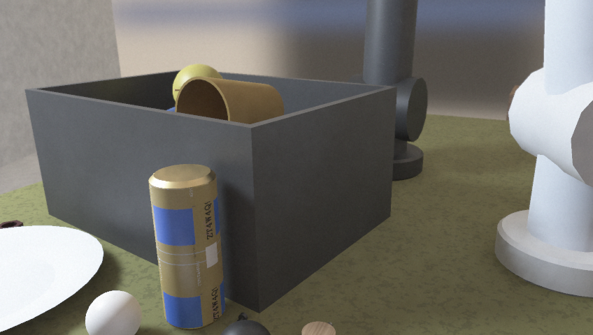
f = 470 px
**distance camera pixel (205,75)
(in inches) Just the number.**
24.8

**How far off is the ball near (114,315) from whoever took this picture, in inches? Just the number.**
14.3

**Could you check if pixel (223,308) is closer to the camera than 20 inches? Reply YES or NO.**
YES

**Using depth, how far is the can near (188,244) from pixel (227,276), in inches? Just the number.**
3.1

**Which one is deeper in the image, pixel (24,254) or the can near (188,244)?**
pixel (24,254)

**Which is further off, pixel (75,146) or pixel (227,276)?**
pixel (75,146)

